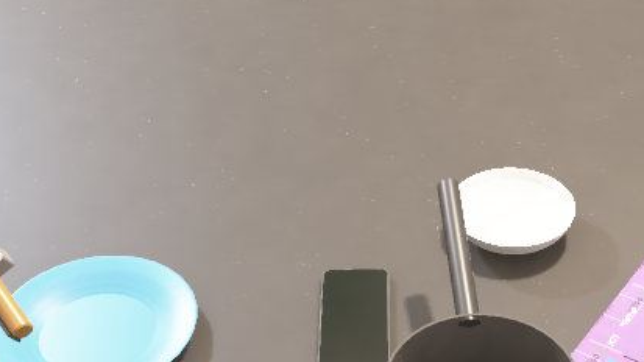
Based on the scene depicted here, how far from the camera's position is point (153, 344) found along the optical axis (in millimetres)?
1256

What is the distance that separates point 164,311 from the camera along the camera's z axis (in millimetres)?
1289

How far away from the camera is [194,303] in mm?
1280

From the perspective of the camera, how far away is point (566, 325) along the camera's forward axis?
1247 mm

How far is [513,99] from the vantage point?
1573 mm

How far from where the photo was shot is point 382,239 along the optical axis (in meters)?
1.371

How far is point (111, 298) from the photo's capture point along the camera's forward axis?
1316 millimetres

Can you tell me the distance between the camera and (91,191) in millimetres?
1470

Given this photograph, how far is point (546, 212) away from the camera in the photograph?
137.7 centimetres

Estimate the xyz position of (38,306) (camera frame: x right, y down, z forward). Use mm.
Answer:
(-288, 128, 1304)
